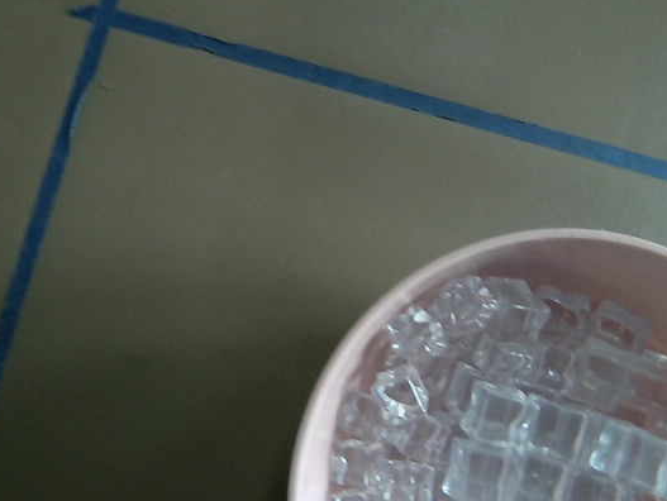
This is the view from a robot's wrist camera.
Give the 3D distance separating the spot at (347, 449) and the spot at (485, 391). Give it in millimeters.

65 mm

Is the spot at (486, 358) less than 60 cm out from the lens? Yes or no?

yes

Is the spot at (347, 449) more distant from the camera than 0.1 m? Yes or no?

yes

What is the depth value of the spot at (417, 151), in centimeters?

31.5 cm

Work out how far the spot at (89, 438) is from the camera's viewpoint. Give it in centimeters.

30.1 cm

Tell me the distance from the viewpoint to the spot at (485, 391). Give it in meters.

0.249 m

